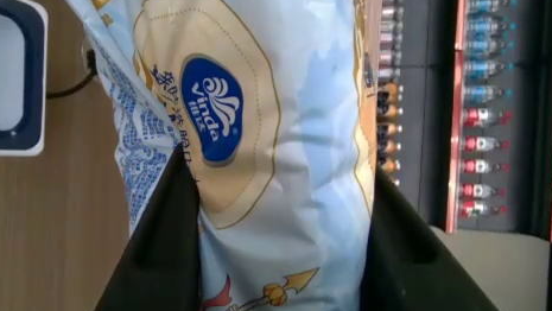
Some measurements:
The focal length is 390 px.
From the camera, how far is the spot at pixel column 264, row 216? 8.3 cm
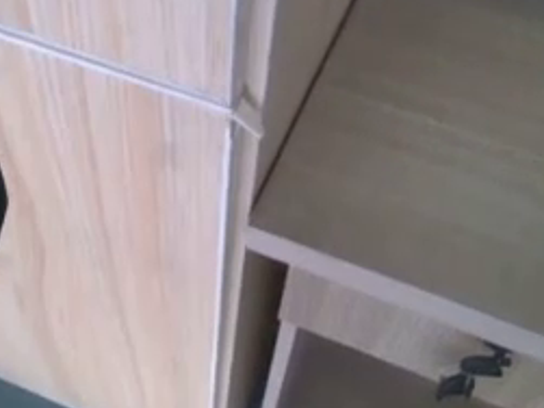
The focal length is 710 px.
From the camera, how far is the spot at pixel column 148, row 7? 31.6 cm
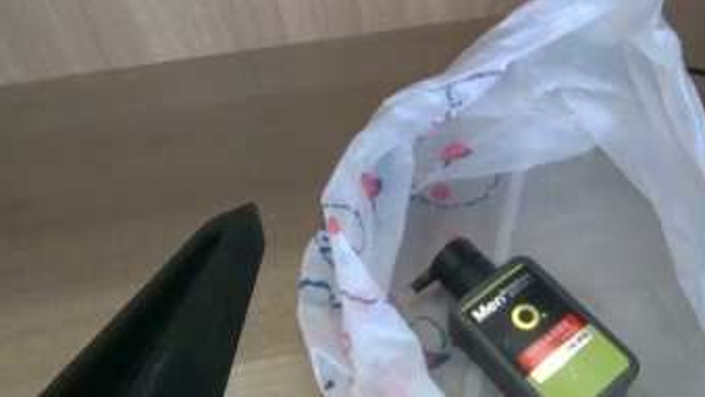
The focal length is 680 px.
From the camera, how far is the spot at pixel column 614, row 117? 42.4 cm
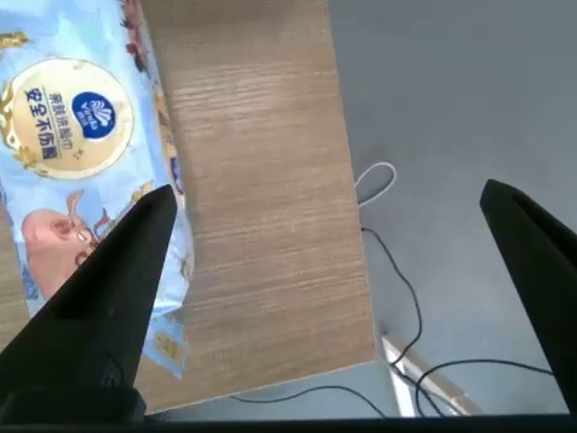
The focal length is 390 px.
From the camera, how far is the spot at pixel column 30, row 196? 20.1 cm
